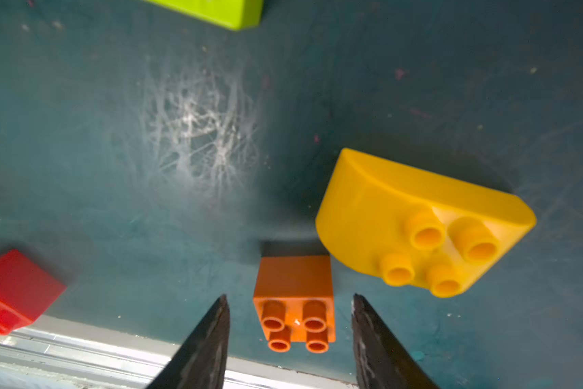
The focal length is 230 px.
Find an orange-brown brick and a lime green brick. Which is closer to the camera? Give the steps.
Orange-brown brick: at (294, 291), depth ≈ 9.1 cm
Lime green brick: at (225, 3), depth ≈ 4.6 cm
Comparison: 4.6 < 9.1
Closer to the camera: lime green brick
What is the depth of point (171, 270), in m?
0.119
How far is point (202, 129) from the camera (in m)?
0.078
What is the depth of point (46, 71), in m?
0.072
